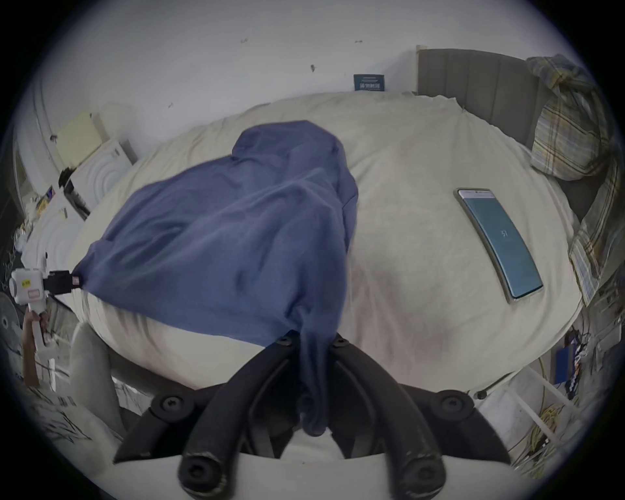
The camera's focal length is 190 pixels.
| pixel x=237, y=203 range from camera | 222 mm |
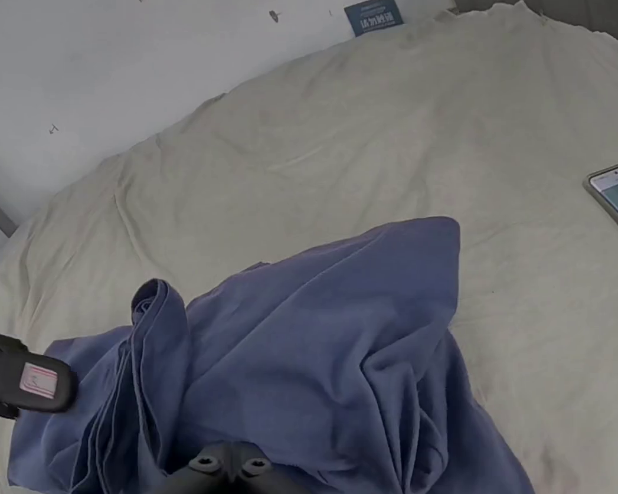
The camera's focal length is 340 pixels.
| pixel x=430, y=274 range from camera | 167 mm |
